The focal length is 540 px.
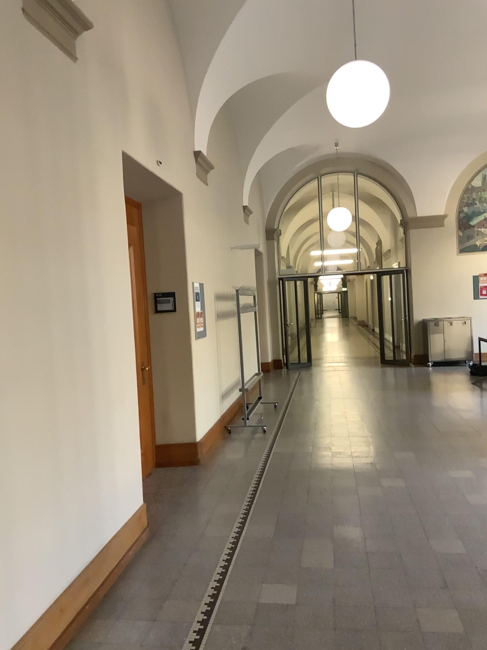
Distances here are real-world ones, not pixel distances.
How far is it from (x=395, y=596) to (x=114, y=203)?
9.30 ft

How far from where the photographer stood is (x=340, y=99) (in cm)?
415

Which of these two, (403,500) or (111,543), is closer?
(111,543)

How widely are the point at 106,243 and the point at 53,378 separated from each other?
106 cm

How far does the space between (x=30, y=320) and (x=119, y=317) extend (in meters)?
1.05

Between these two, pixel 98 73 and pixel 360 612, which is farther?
pixel 98 73

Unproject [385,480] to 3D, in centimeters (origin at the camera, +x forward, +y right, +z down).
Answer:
(452, 120, 135)

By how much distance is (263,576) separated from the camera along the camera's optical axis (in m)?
3.09

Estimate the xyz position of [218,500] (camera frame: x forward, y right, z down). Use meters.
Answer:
(4.33, -0.19, 1.46)

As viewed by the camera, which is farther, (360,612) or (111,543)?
(111,543)

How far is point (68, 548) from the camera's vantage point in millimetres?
2713

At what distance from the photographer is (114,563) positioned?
10.4ft

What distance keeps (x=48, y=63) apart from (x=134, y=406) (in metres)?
2.20

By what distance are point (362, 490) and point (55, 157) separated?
3.31 metres

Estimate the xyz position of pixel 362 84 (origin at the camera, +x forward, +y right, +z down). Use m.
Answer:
(4.07, 0.91, -1.76)

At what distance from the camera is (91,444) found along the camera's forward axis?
3027mm

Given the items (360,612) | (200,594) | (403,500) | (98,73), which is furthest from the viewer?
(403,500)

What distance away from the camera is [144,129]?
14.1 feet

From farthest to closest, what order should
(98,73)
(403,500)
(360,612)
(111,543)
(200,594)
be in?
(403,500), (98,73), (111,543), (200,594), (360,612)

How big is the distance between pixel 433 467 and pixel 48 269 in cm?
370

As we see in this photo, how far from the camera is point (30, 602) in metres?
2.39

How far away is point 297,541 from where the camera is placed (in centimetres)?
352

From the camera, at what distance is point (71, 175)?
2.94 meters
